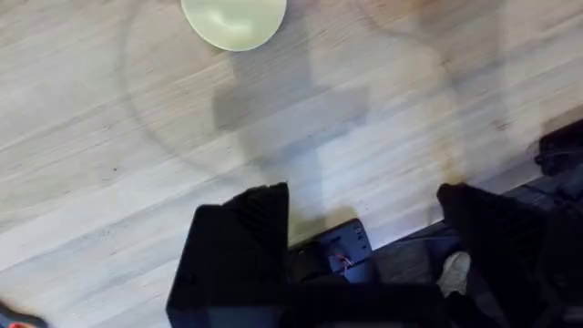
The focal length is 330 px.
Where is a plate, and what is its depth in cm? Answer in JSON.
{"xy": [235, 21], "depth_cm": 37.6}
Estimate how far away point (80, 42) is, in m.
0.363
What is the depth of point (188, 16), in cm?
36.5
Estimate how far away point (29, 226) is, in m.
0.430
